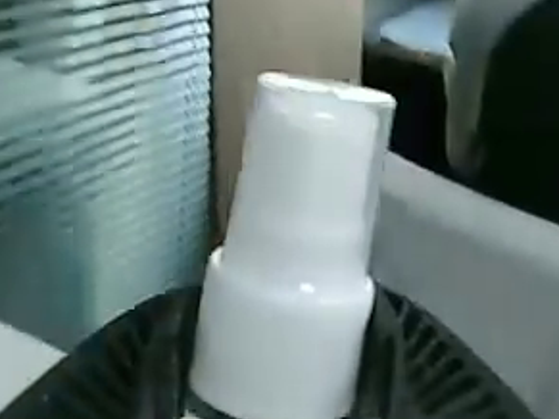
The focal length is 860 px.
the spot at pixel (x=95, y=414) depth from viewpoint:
10.2 centimetres
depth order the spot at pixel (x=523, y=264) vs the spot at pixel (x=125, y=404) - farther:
The spot at pixel (x=523, y=264)
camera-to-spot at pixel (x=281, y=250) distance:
12.3 centimetres
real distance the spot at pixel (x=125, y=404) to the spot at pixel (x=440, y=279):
44.8 centimetres
